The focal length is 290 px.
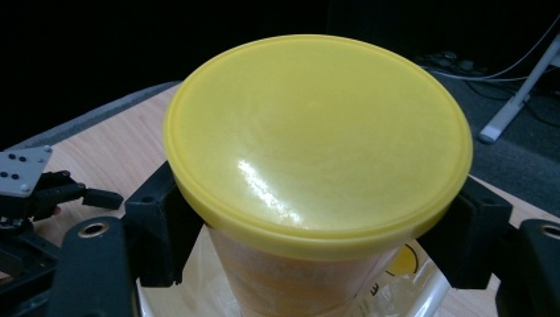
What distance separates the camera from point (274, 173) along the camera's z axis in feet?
0.208

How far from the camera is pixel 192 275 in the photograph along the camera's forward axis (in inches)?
11.35

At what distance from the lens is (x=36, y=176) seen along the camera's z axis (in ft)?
0.801

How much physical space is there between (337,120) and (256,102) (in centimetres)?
2.2

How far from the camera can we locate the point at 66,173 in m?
0.324

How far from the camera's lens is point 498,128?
130.5 centimetres

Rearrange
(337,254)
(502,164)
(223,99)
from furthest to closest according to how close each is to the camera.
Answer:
1. (502,164)
2. (223,99)
3. (337,254)

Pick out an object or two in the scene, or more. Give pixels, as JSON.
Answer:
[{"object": "crinkled clear wrapper", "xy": [403, 291]}]

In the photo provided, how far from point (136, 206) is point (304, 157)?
1.65 inches

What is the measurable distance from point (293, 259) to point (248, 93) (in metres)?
0.045

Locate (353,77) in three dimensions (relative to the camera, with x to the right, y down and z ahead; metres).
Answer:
(0.022, -0.024, 0.084)

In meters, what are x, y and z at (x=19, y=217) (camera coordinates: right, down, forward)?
(-0.232, 0.053, 0.254)

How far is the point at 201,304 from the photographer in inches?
10.63

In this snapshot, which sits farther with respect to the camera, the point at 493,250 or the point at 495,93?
the point at 495,93

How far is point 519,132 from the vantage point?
1337 millimetres

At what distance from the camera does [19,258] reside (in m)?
0.243

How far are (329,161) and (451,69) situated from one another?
6.579 ft

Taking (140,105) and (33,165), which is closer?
(33,165)
